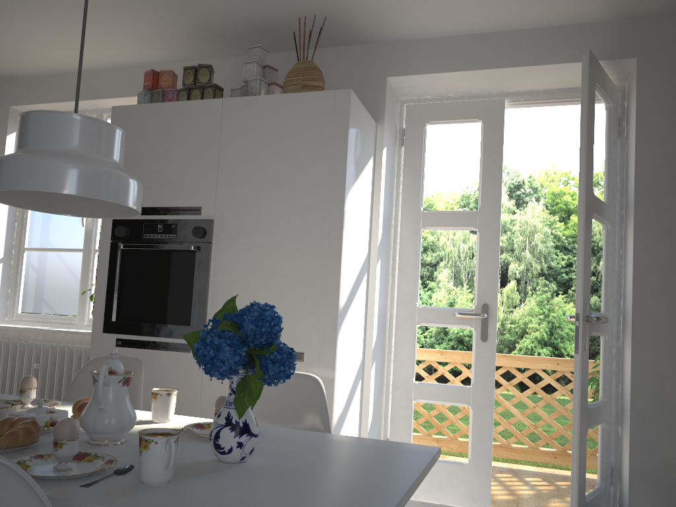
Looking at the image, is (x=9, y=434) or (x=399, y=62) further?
(x=399, y=62)

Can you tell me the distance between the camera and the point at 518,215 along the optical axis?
39.1 ft

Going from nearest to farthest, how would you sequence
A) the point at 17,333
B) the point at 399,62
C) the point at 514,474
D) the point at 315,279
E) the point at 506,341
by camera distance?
the point at 315,279, the point at 399,62, the point at 17,333, the point at 514,474, the point at 506,341

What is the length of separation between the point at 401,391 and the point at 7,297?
2.88 m

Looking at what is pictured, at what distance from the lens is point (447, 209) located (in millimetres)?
12186

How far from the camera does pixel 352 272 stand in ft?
9.55

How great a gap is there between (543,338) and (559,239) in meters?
1.98

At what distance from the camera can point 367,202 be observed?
313cm

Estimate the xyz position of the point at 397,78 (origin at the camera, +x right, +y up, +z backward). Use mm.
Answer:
(336, 1114, -3288)

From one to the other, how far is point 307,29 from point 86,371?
6.98 feet

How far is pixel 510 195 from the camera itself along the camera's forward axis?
39.4ft

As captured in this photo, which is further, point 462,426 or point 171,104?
point 462,426

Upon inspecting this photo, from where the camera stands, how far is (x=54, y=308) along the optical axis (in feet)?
13.4

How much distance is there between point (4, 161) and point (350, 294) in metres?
1.75

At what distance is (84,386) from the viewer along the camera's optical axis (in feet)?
7.38

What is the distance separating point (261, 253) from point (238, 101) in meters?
0.80

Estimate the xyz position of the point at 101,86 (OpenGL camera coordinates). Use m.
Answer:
(-1.58, 1.27, -3.90)

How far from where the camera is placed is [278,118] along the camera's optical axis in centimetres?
290

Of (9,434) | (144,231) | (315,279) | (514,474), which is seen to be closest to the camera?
(9,434)

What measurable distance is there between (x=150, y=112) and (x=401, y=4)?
1424mm

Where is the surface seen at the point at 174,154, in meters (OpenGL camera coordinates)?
(-0.86, 0.64, -3.07)

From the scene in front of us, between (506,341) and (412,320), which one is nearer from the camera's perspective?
(412,320)

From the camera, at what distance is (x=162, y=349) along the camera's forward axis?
9.78 ft
